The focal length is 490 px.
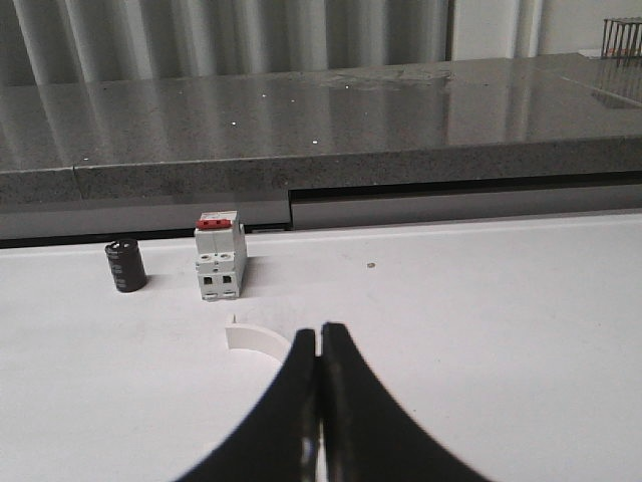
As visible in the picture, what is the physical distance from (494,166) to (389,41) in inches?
21.71

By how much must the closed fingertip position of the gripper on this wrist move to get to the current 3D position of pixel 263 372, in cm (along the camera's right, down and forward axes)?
(-4.5, 7.7, 26.4)

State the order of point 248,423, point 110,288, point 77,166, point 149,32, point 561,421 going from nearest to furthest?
point 248,423
point 561,421
point 110,288
point 77,166
point 149,32

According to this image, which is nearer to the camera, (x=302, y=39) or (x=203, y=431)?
(x=203, y=431)

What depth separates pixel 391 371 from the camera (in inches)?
14.65

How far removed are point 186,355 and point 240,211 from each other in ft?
0.741

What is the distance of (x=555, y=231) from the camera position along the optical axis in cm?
55.3

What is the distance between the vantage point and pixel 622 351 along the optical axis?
377 mm

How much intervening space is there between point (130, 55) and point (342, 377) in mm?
1084

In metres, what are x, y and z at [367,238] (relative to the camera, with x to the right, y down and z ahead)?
(0.057, 0.010, 0.565)

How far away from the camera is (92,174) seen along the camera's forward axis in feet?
1.772

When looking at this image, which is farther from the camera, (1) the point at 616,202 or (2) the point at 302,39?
(2) the point at 302,39

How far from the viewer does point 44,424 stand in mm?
346

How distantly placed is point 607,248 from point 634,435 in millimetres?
253

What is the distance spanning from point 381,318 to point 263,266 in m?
0.150

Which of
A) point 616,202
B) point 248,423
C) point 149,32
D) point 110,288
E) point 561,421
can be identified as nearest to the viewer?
point 248,423

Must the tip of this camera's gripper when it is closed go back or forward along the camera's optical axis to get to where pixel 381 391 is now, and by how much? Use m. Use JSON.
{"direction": "back", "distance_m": 0.032}

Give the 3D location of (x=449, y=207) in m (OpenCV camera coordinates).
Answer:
(0.157, -0.026, 0.588)

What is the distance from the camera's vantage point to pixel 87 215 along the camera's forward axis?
0.578m

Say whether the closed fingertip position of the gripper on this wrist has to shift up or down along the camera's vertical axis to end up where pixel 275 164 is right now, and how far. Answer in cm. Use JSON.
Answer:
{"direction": "up", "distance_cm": 10.3}

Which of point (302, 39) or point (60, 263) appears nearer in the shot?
point (60, 263)

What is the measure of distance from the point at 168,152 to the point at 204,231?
0.164m

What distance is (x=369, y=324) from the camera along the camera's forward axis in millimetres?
423

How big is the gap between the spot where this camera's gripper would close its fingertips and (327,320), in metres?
0.320

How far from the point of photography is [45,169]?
0.540 metres

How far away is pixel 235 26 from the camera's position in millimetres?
1012

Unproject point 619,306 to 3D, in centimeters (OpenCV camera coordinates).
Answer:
(25.8, 6.6, 42.7)
